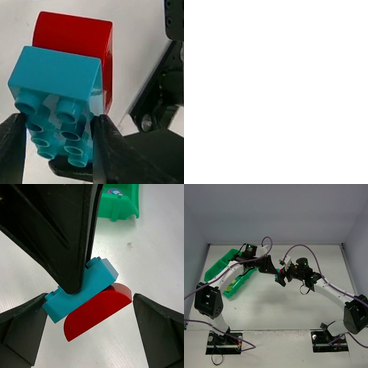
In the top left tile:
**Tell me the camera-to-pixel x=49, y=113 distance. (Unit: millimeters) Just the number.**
134

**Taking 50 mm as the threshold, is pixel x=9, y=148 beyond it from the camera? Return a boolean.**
True

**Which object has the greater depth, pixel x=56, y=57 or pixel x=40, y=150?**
pixel x=40, y=150

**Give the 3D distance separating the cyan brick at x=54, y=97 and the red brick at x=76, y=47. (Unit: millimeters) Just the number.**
26

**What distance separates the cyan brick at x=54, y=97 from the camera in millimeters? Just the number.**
125

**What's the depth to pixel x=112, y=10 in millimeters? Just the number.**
482

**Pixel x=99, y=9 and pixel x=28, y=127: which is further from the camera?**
pixel x=99, y=9

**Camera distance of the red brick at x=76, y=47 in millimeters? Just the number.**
139

